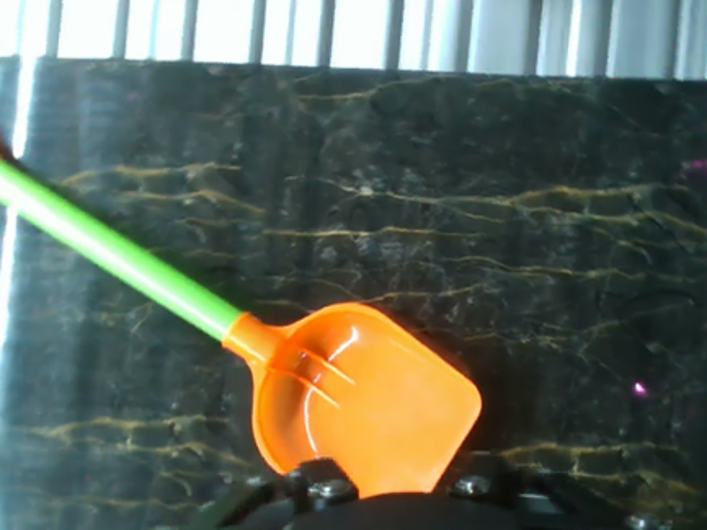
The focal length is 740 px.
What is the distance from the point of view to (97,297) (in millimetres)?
447

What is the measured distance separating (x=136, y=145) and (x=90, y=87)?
44mm

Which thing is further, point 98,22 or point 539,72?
point 98,22

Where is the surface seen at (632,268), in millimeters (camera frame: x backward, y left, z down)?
(-414, -161, 2)

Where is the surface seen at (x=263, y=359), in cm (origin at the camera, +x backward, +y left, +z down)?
(-40.7, 4.8, 5.1)

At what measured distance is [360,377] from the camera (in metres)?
0.425

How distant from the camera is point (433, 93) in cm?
42.7

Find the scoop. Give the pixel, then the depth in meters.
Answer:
(371, 416), 0.424 meters

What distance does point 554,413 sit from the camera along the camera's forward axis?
1.372 ft

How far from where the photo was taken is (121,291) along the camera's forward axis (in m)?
0.446

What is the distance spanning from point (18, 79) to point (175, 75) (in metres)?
0.092

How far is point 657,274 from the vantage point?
412 mm

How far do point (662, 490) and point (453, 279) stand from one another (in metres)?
0.170

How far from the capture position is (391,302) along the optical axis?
429mm

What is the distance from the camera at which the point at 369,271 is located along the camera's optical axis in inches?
16.95

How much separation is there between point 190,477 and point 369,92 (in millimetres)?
248

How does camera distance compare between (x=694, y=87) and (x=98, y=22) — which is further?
(x=98, y=22)
